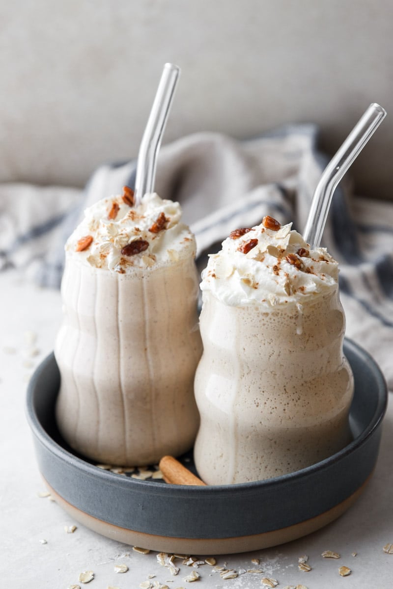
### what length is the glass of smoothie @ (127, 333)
~6.3 in.

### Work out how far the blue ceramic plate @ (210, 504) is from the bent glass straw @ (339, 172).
~7.8 in.

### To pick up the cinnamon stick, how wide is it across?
~0.5 in.

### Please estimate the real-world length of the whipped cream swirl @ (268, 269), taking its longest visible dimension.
~2.9 in.

